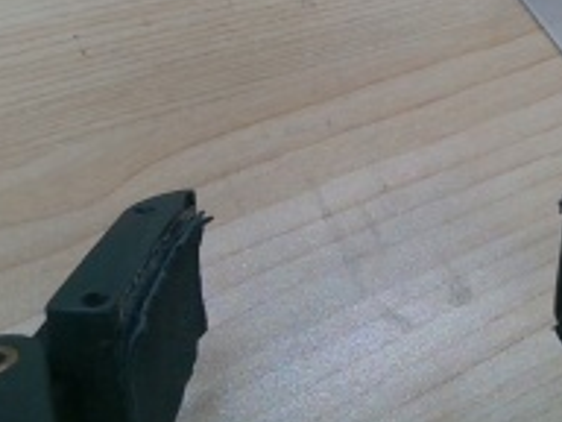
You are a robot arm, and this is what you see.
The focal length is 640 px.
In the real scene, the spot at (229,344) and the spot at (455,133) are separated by 0.079m, point to point.
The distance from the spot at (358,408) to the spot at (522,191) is 0.068m.
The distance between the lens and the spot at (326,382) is 0.134m.
